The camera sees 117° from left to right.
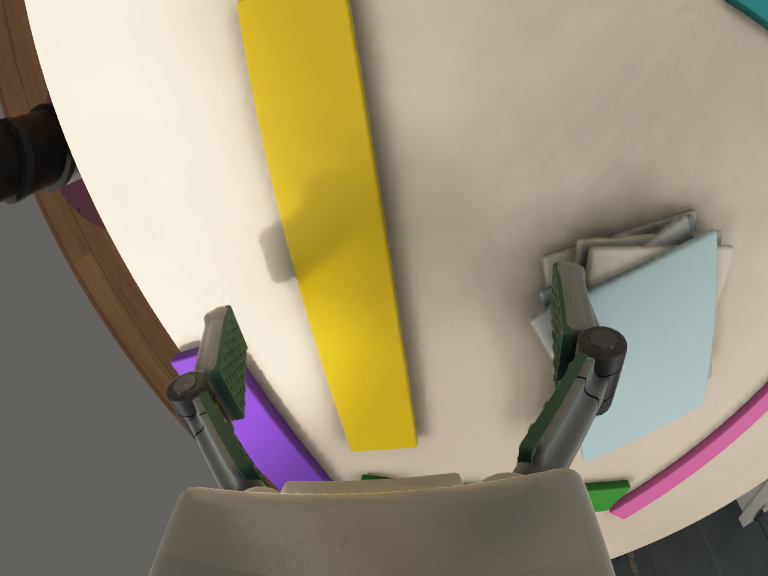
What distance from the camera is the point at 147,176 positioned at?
15.9 centimetres

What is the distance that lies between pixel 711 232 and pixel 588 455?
0.160 meters

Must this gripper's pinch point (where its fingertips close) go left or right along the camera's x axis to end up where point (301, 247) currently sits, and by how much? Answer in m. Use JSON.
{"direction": "left", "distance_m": 0.040}

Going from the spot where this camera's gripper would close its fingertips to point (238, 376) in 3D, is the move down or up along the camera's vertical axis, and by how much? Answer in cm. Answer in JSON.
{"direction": "down", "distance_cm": 2.6}

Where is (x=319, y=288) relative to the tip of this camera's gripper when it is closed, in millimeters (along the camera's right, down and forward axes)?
(-33, -8, 17)

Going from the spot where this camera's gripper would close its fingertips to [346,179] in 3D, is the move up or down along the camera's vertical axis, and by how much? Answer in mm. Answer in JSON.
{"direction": "up", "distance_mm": 53}

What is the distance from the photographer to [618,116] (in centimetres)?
13.9

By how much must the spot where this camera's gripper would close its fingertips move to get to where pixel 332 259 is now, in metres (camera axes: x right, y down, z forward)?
(-0.026, -0.021, 0.009)

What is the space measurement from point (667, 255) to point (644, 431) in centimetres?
13.4

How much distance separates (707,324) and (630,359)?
0.183 ft

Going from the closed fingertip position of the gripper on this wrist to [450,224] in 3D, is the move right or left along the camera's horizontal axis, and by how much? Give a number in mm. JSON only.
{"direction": "right", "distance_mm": 28}

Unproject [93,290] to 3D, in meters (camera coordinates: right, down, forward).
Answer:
(-1.072, 0.009, 1.102)

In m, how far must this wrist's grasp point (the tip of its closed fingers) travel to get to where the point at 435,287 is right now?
0.037

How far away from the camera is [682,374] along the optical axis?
175 mm

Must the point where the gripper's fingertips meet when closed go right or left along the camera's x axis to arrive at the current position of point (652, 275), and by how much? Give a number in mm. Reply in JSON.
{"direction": "right", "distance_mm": 123}

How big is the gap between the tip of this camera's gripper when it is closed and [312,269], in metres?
0.041

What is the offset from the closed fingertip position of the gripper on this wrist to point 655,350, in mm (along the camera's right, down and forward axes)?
(145, 26, 8)

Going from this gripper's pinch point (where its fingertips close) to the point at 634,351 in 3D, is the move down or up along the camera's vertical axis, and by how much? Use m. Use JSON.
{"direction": "down", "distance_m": 0.025}

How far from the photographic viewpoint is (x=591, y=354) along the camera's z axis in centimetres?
9.4

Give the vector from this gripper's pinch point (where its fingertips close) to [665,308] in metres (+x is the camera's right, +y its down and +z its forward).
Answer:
(0.140, 0.002, -0.005)
